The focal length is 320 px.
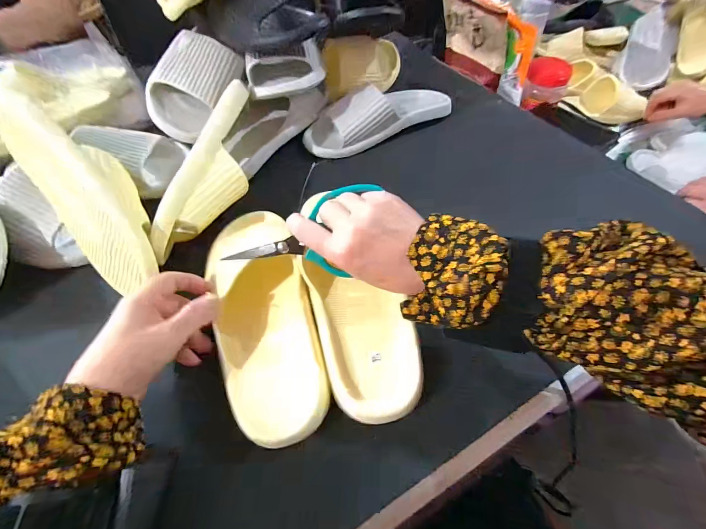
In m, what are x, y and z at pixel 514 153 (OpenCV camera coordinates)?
(0.302, -0.207, 0.597)

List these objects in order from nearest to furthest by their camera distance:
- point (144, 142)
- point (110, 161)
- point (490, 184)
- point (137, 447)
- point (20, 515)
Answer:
point (20, 515) < point (137, 447) < point (110, 161) < point (144, 142) < point (490, 184)

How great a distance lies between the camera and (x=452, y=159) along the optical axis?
64.8cm

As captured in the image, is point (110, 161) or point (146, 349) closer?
point (146, 349)

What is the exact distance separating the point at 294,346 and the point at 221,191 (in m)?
0.193

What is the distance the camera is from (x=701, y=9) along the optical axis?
2.668ft

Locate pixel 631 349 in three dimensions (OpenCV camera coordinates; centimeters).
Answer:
(17.9, 5.5, 20.5)

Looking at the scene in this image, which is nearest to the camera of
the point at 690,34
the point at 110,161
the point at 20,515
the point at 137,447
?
the point at 20,515

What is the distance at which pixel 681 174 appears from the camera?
1.966 feet

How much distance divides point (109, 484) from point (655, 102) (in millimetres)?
1110

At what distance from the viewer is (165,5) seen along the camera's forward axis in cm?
42.2

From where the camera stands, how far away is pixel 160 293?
286mm

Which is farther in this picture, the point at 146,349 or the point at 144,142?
the point at 144,142

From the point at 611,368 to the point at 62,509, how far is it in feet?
1.175

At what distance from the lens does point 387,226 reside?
24.9cm

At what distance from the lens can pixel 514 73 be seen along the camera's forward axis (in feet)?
2.083

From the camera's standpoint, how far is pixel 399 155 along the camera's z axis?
663 mm

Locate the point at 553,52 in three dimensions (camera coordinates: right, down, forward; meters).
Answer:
(0.606, -0.641, 0.969)

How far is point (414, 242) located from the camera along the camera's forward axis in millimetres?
246

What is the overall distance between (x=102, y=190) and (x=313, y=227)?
0.234 m

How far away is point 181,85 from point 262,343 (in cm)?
38.8

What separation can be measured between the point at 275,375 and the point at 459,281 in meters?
0.201
